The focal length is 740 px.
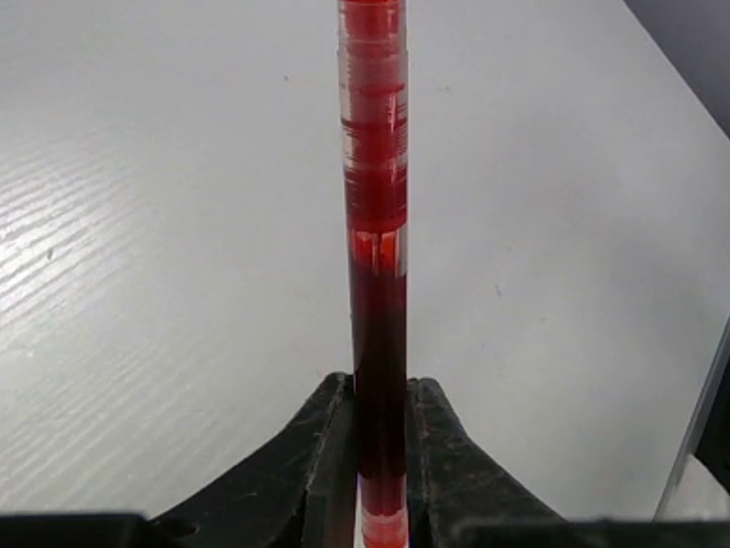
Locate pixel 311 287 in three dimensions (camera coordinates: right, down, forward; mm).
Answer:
(-22, 6, 310)

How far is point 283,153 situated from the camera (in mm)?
333

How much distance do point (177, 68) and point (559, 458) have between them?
0.248 m

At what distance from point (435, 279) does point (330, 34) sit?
140 mm

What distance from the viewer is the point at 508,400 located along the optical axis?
1.130 feet

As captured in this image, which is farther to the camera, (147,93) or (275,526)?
(147,93)

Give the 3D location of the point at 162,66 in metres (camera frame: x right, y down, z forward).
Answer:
(-0.084, -0.086, 0.317)

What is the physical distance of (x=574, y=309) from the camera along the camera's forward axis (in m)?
0.403

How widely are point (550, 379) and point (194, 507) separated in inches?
12.12

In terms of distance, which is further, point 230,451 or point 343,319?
point 343,319

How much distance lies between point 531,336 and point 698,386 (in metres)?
0.143

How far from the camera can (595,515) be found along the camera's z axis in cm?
34.3

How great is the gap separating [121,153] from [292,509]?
0.235 metres

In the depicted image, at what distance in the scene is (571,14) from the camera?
0.554 meters

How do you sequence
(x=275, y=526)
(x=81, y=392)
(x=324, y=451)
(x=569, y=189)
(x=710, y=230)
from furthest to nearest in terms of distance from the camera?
1. (x=710, y=230)
2. (x=569, y=189)
3. (x=81, y=392)
4. (x=324, y=451)
5. (x=275, y=526)

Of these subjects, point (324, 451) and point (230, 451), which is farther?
point (230, 451)

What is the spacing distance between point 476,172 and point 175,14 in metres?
0.171

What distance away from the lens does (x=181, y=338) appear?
0.268 meters

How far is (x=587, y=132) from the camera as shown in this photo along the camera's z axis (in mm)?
493

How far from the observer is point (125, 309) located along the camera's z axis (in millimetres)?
262

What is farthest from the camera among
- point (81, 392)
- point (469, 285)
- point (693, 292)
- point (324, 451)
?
point (693, 292)

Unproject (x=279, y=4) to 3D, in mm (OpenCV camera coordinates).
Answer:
(-42, -133, 374)

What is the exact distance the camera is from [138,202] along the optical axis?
0.283 metres
